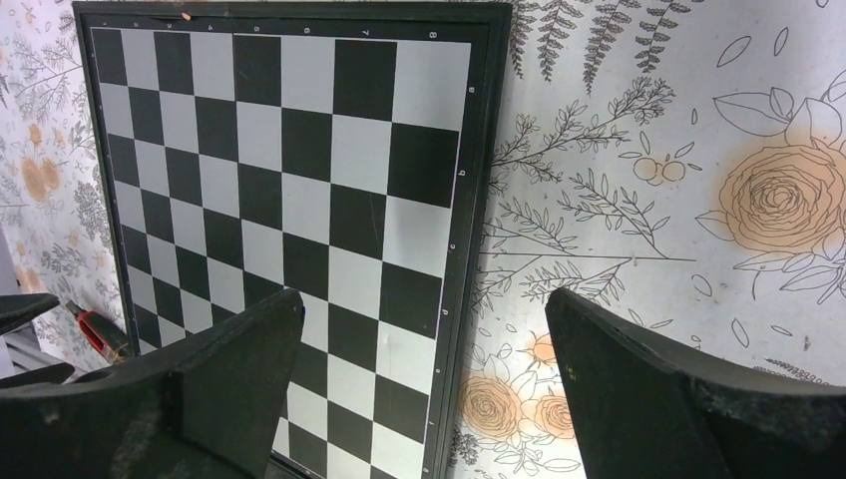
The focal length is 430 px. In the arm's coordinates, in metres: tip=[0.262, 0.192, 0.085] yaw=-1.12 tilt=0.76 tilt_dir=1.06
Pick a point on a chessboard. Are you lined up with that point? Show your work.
Chessboard: pixel (289, 147)
Where the gripper would land if it went straight down: (502, 242)
Error right in the picture ≈ -0.117 m
Error up in the picture ≈ 0.045 m
Picture right, in the arm's axes = (cos(yaw), sin(yaw)) = (cos(-1.12), sin(-1.12)) = (0.436, -0.900)
Picture up, in the arm's axes = (-sin(yaw), cos(yaw)) = (0.900, 0.436)
Move = error right · picture right + error up · picture up = -0.117 · (0.436, -0.900) + 0.045 · (0.900, 0.436) = (-0.011, 0.125) m
New position = tip + move = (0.262, 0.192) + (-0.011, 0.125) = (0.251, 0.317) m
Length of the move = √((-0.011)² + 0.125²) = 0.125 m
Lined up (within 0.02 m)? 0.125 ≥ 0.02, so no
